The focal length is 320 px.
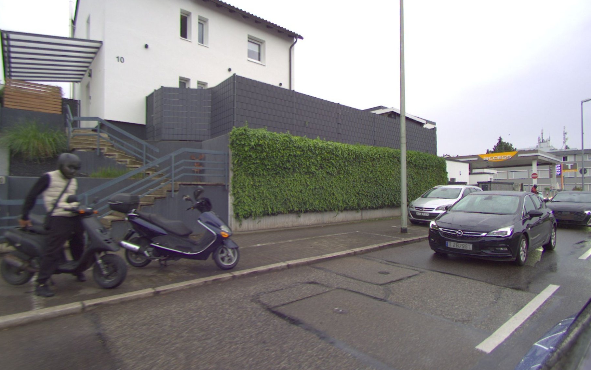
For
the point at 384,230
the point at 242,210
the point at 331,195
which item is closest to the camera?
the point at 242,210

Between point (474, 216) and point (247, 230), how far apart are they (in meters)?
6.05

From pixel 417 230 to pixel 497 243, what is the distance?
407cm

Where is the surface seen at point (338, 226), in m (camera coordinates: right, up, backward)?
(1.47, -1.36, -11.04)

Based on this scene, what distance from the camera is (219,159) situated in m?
10.1

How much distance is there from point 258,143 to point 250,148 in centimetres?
29

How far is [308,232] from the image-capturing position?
967cm

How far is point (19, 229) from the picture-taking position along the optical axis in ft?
13.4

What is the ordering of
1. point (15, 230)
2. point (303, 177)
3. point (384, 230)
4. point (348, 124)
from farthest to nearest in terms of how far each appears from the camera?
point (348, 124) > point (303, 177) > point (384, 230) > point (15, 230)

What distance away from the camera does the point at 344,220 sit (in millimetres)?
12965

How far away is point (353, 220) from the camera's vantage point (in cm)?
1279

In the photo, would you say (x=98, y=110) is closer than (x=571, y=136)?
Yes

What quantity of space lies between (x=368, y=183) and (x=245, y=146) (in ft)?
19.9

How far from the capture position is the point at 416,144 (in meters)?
17.5

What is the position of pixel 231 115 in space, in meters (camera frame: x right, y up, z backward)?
(-2.02, 2.13, -10.17)

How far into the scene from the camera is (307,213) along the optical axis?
11.6m

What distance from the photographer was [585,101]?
111 feet

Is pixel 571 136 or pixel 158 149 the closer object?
pixel 158 149

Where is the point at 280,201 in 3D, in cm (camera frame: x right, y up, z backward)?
(-48, -51, -1038)

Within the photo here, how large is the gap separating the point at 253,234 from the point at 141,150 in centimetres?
489

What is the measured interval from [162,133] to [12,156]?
4136mm

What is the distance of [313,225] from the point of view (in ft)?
37.4
